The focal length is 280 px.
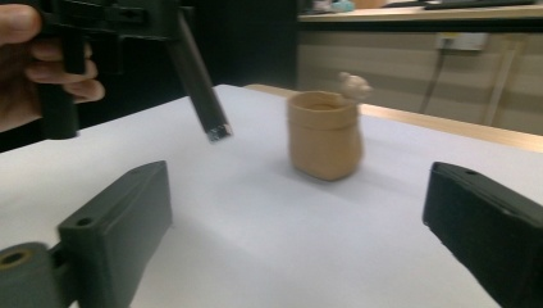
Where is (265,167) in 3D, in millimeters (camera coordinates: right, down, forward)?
(-6, 16, 333)

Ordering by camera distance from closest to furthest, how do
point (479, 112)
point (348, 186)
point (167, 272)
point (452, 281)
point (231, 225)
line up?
point (452, 281) < point (167, 272) < point (231, 225) < point (348, 186) < point (479, 112)

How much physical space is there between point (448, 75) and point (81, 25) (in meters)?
1.460

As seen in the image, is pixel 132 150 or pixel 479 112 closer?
pixel 132 150

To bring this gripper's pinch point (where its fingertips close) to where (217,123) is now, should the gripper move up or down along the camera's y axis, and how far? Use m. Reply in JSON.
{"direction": "up", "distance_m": 0.027}

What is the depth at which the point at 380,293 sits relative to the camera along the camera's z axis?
0.603ft

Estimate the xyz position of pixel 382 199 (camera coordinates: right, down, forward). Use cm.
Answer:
(10.6, 4.4, 26.4)

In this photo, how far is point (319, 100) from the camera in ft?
1.077

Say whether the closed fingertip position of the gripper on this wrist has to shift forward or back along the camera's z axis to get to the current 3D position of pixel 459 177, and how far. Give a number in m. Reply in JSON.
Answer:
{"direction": "back", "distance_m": 0.032}

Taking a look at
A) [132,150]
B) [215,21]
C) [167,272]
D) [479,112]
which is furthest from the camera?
[479,112]

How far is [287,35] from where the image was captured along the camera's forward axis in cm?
138.2

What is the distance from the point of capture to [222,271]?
209 mm

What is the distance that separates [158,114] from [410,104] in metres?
1.305

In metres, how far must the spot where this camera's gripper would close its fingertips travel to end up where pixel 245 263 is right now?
0.132

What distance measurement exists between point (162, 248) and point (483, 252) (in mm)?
226

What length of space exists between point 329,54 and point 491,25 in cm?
75.2

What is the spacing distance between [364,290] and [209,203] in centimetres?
16.4

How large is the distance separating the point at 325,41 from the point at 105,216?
169.2cm

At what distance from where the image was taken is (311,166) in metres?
0.296

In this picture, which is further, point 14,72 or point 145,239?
point 14,72

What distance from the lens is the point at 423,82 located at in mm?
1345

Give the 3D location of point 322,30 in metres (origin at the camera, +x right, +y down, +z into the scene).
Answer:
(0.284, -0.688, 1.548)

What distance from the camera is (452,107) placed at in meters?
1.308

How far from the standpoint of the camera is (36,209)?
29.8 centimetres

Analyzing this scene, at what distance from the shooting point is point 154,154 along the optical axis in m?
0.389

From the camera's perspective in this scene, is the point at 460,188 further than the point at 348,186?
No

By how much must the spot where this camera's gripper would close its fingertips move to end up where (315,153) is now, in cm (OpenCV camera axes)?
(3.7, -0.7, 17.4)
